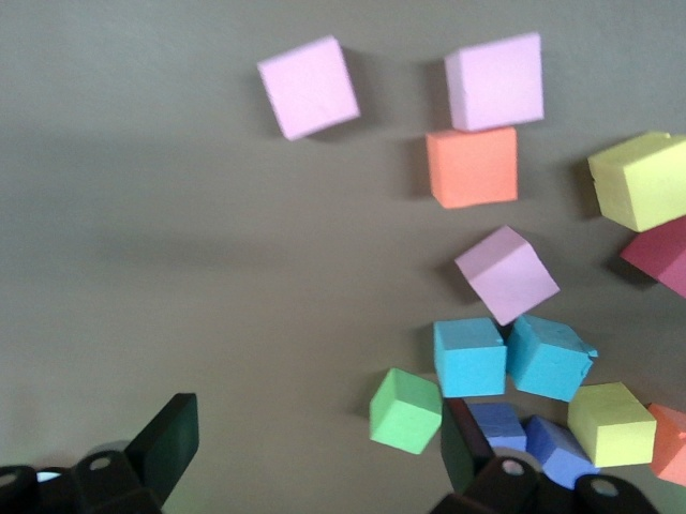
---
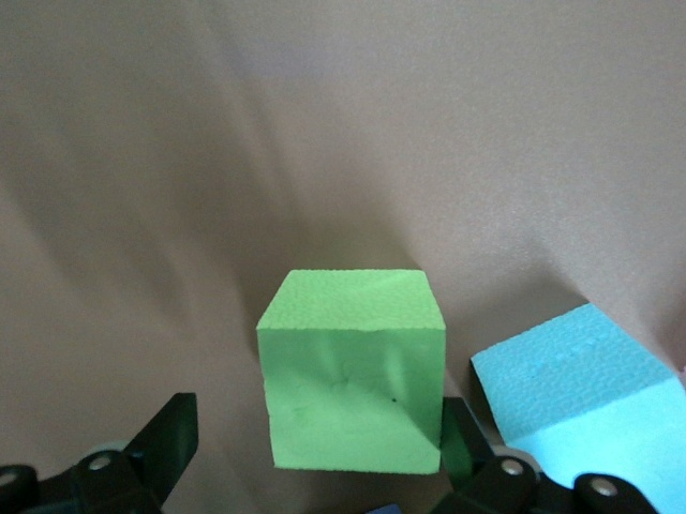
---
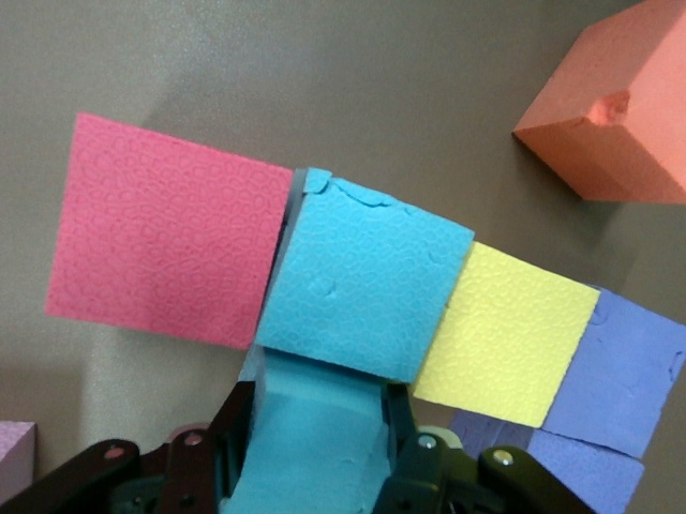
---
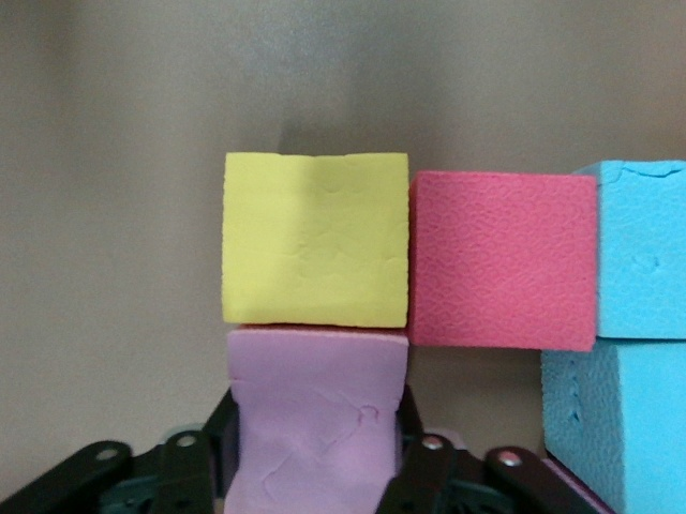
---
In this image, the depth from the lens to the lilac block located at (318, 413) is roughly 13.5 cm.
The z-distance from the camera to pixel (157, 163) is 20.0 cm.
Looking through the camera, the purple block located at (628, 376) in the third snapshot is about 17.3 cm away.
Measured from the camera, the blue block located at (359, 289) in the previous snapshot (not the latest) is 13.6 cm away.
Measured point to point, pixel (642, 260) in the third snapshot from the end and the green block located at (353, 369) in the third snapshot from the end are 13.6 cm apart.
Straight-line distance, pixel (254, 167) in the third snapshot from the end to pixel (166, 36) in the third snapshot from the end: 6.0 cm.
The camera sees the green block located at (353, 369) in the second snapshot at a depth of 13.8 cm.
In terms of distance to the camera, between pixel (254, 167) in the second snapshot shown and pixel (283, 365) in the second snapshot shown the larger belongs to pixel (254, 167) in the second snapshot shown.
